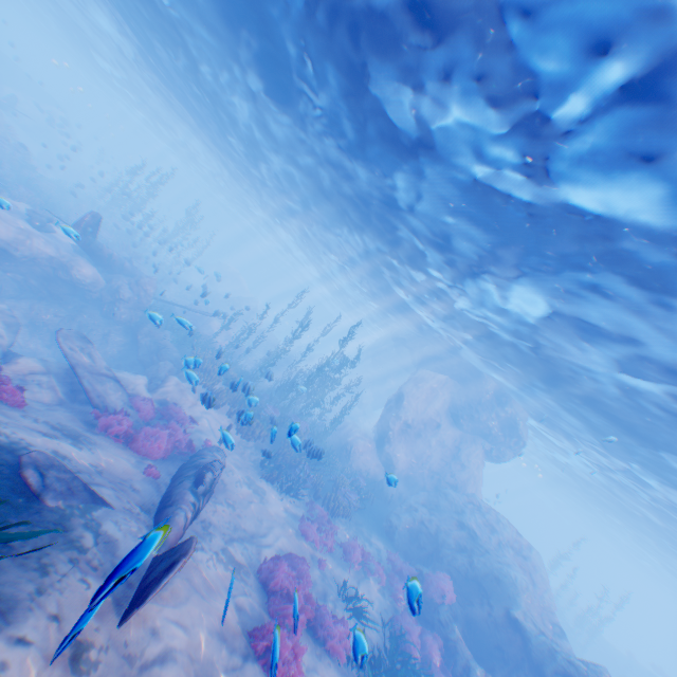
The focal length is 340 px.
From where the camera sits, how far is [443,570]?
1462 centimetres

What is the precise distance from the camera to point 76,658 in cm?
326

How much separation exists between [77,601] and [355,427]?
21.8 m

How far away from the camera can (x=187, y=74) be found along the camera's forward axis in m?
19.9

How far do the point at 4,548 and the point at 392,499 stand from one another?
2087 centimetres

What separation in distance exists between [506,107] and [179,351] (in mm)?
19898

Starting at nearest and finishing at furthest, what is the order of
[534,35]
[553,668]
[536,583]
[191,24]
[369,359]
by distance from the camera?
[534,35] → [553,668] → [191,24] → [536,583] → [369,359]

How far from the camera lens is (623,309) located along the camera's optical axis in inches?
381

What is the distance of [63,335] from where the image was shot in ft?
35.7

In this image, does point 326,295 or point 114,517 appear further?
point 326,295

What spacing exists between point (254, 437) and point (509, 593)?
13384mm

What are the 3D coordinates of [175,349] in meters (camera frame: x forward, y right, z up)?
(20.52, -9.91, -0.67)

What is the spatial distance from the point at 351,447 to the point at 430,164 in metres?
17.8

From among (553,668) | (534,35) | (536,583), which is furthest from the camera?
(536,583)

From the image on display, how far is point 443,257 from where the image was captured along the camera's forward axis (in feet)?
50.0

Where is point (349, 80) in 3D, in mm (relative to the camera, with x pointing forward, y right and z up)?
(10211, 335, 7770)

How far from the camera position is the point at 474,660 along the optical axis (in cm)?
1209

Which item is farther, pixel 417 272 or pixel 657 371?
pixel 417 272

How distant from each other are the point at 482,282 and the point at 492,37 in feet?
30.8

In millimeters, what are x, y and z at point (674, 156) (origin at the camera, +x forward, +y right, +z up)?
(5805, 5759, 3129)

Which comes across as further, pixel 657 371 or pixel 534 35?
pixel 657 371

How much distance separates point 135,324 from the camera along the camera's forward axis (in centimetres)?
2041

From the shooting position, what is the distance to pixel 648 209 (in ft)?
22.5
